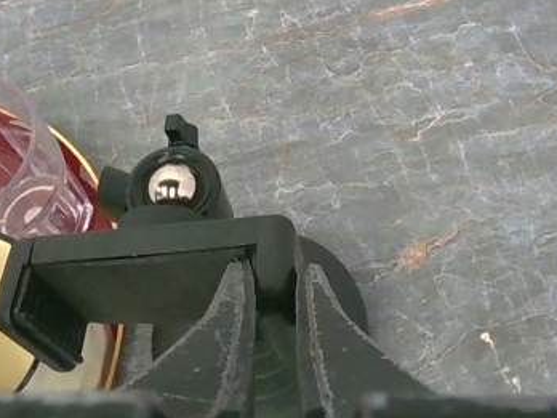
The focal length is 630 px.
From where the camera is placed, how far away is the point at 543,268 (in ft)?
1.072

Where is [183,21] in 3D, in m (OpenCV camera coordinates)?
(-0.066, -0.129, 0.431)

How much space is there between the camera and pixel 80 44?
43.5cm

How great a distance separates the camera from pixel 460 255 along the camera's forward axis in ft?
1.102

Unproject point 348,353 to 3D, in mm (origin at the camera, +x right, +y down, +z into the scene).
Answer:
(10, 21, 94)

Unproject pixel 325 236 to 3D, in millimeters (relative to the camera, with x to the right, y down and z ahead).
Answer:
(27, 15, 352)

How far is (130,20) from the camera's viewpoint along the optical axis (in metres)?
0.438

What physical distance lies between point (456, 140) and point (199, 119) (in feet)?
0.519

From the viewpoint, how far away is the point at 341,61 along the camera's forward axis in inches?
15.68

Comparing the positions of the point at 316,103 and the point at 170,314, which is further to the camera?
the point at 316,103

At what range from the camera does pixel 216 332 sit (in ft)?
0.338

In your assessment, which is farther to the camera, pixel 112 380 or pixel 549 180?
pixel 549 180

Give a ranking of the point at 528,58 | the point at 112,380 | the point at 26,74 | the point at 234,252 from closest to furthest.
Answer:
the point at 234,252 → the point at 112,380 → the point at 528,58 → the point at 26,74

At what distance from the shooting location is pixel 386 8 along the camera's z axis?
16.19 inches

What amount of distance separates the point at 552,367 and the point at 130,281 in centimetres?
23.3

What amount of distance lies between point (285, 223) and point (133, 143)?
265 mm

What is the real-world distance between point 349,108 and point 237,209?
9.3 centimetres

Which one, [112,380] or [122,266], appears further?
[112,380]

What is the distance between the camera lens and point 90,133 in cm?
40.3

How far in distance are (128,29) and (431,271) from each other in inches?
10.39

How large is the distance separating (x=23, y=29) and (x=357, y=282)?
11.93 inches

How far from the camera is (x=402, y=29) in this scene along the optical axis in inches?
15.85

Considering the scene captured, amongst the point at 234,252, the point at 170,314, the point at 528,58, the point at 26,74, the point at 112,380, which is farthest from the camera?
the point at 26,74
